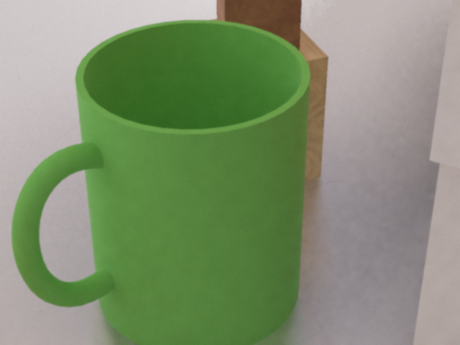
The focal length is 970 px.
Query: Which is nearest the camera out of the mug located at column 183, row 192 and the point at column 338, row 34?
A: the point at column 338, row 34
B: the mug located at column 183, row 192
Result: B
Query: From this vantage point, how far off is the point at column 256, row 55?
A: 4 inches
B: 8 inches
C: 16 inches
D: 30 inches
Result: C
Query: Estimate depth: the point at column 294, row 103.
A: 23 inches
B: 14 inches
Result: B
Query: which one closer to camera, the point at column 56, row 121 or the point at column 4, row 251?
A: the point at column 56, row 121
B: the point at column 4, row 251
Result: B
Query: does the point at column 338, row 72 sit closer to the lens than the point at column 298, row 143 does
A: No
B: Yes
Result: A
